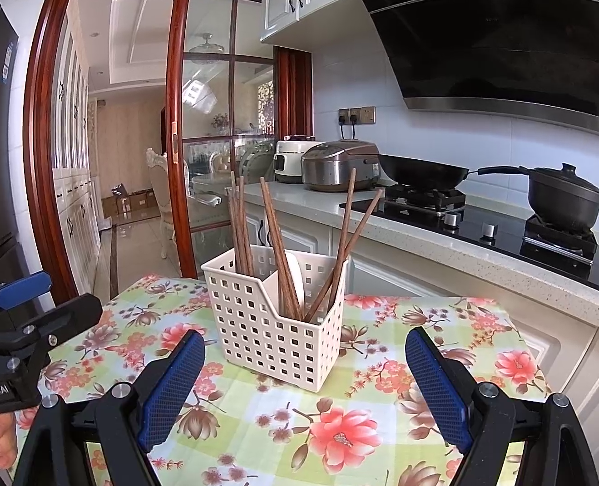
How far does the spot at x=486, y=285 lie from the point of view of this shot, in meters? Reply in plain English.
In this image, the depth of the spot at x=486, y=285 is roughly 0.46 m.
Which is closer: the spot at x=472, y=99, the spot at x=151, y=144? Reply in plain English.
Looking at the spot at x=472, y=99 and the spot at x=151, y=144, what sits nearer the lens is the spot at x=472, y=99.
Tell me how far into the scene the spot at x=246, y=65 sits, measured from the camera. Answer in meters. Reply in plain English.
The distance between the lens and the spot at x=246, y=65 is 1.41 m.
